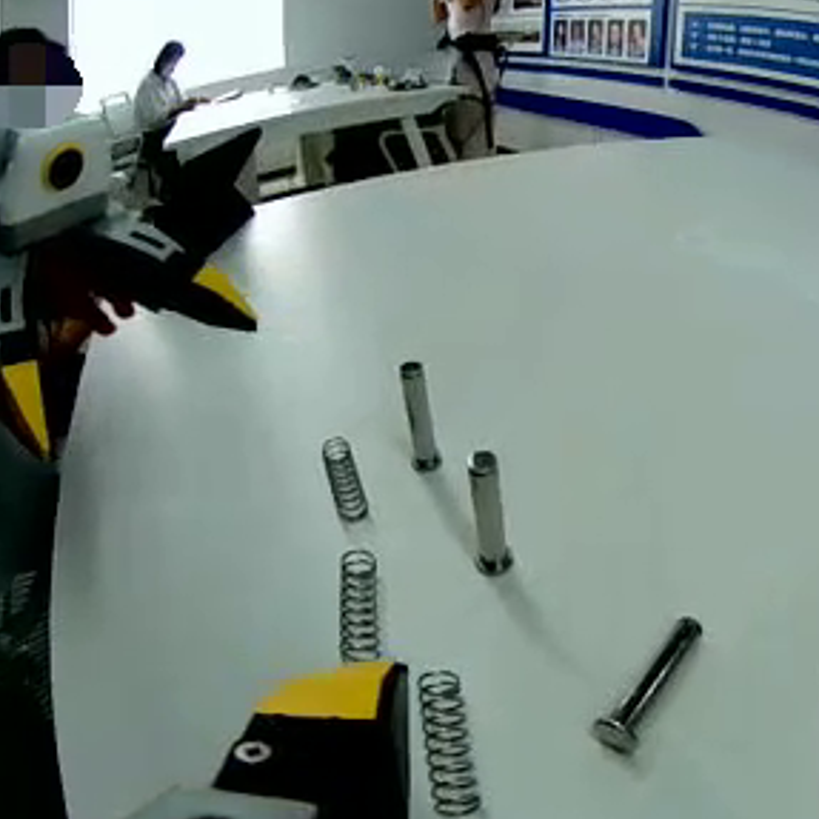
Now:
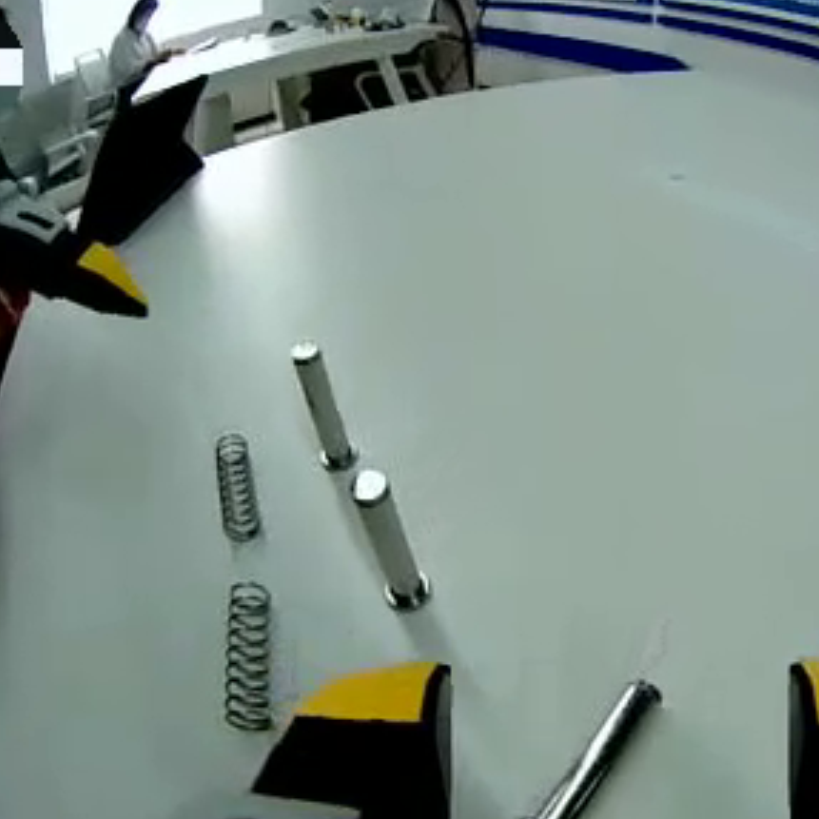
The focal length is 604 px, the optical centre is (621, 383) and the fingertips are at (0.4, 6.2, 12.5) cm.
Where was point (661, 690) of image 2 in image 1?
[703, 627]
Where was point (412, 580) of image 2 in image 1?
[500, 548]
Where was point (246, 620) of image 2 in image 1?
[358, 580]
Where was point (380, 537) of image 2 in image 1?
[481, 508]
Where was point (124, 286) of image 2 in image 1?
[237, 303]
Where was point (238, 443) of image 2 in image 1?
[342, 444]
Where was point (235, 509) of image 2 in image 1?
[344, 496]
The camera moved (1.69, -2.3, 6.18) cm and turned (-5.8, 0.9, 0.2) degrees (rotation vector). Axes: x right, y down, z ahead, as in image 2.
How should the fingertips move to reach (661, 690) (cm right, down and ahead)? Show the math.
In image 1: (703, 627)
Lens distortion: too large to triangulate
Depth ≈ 17.5 cm
Right of the camera ≈ 1.3 cm
Down from the camera ≈ 9.8 cm
From the fingertips = (right, down, depth) - fingertips = (1.3, 9.8, 17.5) - (0.4, 6.2, 12.5) = (0.9, 3.6, 5.0) cm
Would closing now pinch that exact spot? no
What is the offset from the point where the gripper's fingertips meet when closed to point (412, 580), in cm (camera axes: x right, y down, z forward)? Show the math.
In image 1: (500, 548)
Lens distortion: too large to triangulate
Depth ≈ 18.6 cm
Right of the camera ≈ -7.0 cm
Down from the camera ≈ 6.6 cm
From the fingertips = (right, down, depth) - fingertips = (-7.0, 6.6, 18.6) - (0.4, 6.2, 12.5) = (-7.4, 0.4, 6.1) cm
Would closing now pinch that exact spot? no
